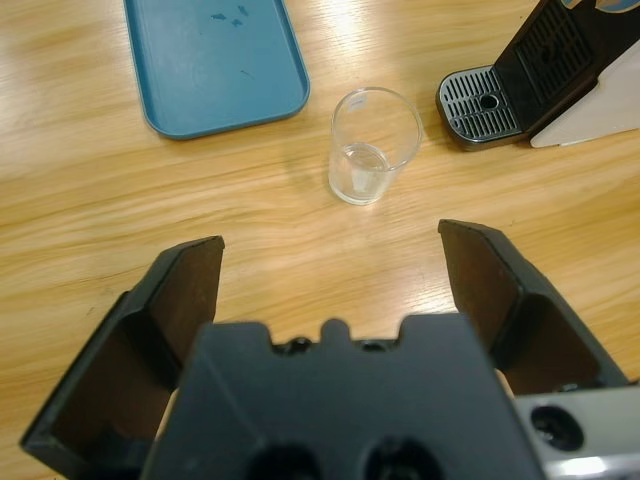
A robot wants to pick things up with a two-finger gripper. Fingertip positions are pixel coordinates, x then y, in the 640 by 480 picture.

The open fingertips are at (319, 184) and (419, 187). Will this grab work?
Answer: No

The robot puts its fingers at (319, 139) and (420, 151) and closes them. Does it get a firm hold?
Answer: Yes

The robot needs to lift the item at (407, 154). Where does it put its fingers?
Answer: [[321, 128], [417, 167]]

